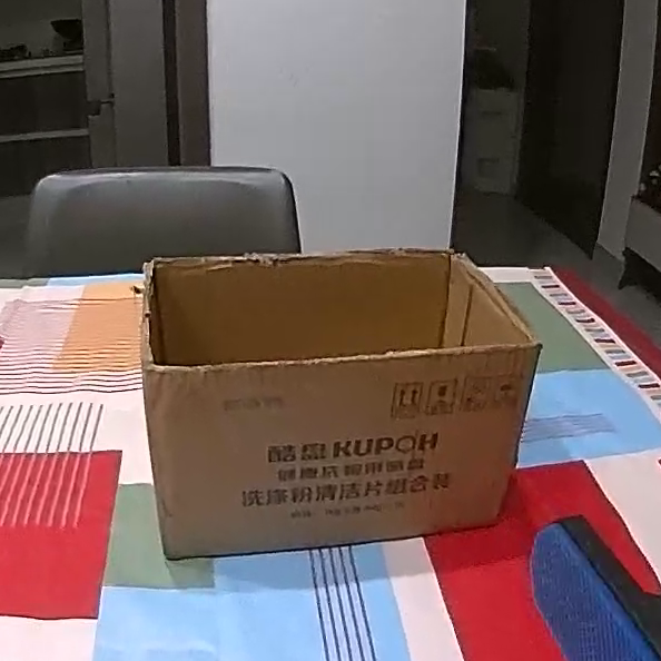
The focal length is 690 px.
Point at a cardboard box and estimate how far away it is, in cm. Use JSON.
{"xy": [323, 396], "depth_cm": 37.6}
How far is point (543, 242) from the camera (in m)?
3.036
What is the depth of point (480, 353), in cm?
37.5
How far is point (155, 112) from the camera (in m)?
1.628
